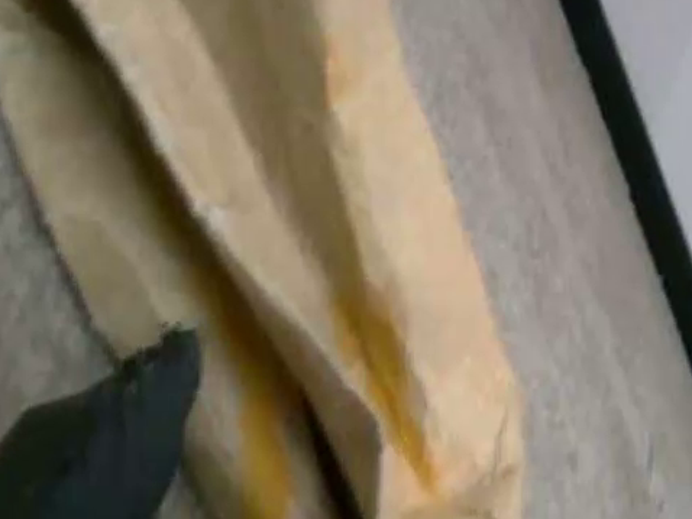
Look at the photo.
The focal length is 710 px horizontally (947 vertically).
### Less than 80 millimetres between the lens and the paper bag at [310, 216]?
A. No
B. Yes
A. No

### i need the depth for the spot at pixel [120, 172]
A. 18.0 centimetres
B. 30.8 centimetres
A. 18.0 centimetres

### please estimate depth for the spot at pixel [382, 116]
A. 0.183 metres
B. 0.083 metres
A. 0.183 metres

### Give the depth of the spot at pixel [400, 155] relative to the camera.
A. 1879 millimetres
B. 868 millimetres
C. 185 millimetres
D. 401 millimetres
C. 185 millimetres

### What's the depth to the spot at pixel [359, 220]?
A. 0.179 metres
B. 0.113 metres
A. 0.179 metres

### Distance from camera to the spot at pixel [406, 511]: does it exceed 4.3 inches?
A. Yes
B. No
A. Yes

